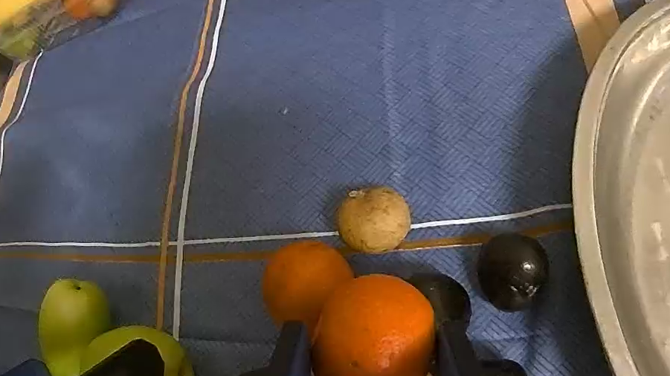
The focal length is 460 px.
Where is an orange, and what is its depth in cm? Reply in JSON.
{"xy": [376, 331], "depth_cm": 11.3}
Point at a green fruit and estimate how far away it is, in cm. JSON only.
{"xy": [74, 308], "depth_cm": 16.8}
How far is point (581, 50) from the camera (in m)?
0.18
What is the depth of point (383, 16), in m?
0.22
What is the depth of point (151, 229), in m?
0.21
